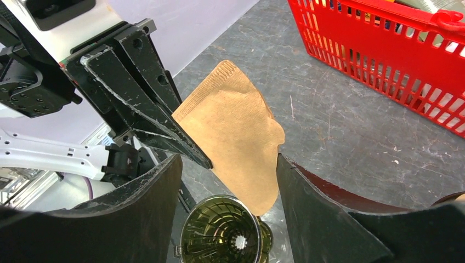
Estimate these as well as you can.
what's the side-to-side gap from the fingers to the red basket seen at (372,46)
23.5cm to the right
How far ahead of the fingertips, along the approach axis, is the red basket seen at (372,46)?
26.9cm
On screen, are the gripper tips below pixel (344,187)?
no
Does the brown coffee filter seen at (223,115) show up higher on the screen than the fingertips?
yes
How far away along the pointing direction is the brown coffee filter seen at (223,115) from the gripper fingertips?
3.8cm
